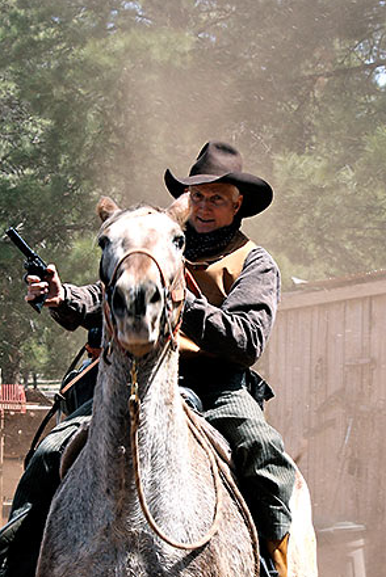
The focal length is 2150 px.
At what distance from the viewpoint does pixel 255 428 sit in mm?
8986

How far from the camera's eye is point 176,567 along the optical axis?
7348mm

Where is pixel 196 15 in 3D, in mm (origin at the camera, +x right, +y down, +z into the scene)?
(64, -5268, 41448)

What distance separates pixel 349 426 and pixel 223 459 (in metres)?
17.5

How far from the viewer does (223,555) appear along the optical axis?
785 centimetres

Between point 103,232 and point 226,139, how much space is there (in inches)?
1236

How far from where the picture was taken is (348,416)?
26.2 metres

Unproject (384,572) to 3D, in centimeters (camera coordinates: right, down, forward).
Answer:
(201, 299, 2248)

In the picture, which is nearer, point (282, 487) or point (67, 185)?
point (282, 487)

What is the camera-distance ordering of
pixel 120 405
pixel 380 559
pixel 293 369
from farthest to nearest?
pixel 293 369 → pixel 380 559 → pixel 120 405

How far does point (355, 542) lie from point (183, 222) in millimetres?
13477

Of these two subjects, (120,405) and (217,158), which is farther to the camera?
(217,158)

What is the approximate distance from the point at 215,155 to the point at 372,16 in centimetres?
2938

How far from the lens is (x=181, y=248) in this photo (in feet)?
23.0

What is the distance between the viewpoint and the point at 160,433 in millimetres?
7371

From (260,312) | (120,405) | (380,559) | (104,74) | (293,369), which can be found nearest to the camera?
(120,405)

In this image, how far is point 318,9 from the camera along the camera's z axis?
39.4 metres

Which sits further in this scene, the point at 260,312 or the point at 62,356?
the point at 62,356

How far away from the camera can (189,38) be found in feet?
124

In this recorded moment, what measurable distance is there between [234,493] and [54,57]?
31.6 metres

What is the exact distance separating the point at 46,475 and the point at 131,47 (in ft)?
95.6

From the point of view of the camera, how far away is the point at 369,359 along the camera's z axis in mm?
25107

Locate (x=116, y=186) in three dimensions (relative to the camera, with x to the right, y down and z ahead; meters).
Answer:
(-1.39, -1.84, 38.88)
